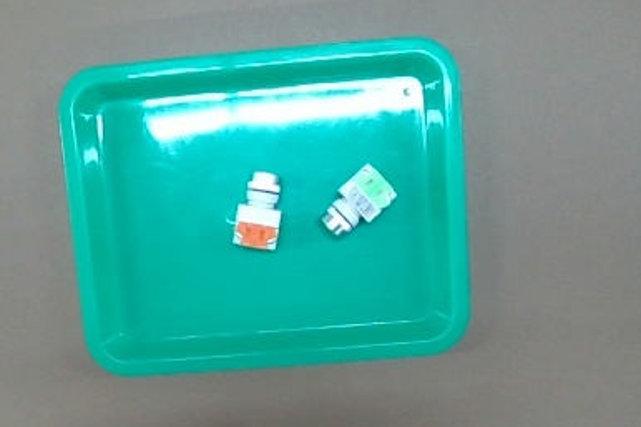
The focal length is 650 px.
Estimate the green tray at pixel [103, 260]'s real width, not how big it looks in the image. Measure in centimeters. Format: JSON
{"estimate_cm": 33.2}
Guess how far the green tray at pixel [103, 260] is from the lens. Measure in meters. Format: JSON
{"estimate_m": 0.566}
